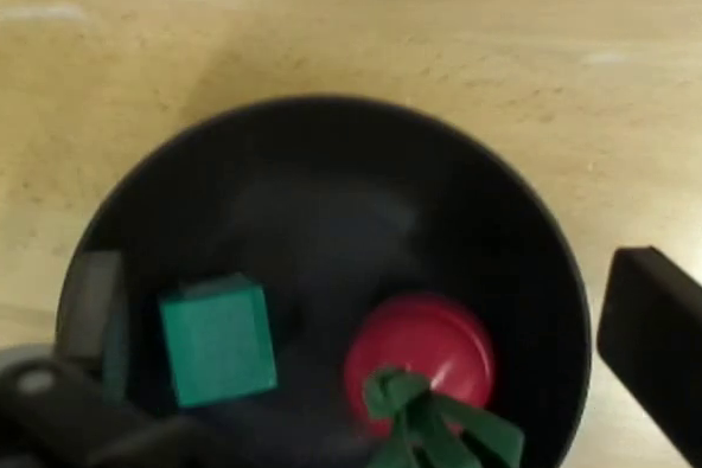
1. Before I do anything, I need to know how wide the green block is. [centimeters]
3.9 cm
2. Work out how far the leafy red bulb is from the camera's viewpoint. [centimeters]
29.6 cm
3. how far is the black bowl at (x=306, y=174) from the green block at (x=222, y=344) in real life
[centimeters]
7.1 cm
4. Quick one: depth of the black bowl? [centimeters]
32.6 cm
